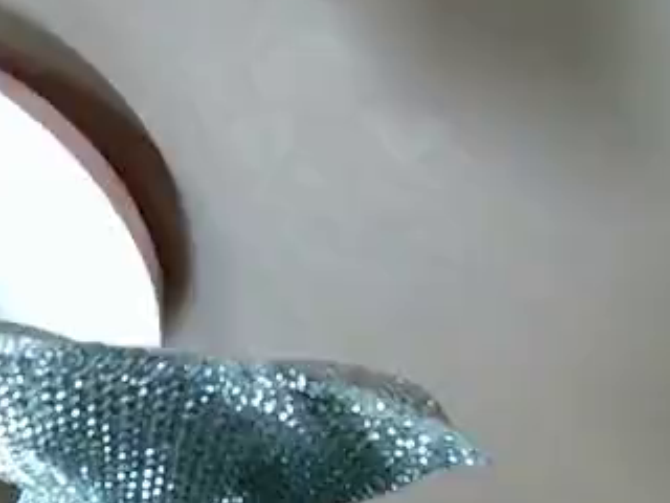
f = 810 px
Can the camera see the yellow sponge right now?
No.
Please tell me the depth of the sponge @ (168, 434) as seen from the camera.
Approximately 121 mm.
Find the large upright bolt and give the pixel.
Not in the image.
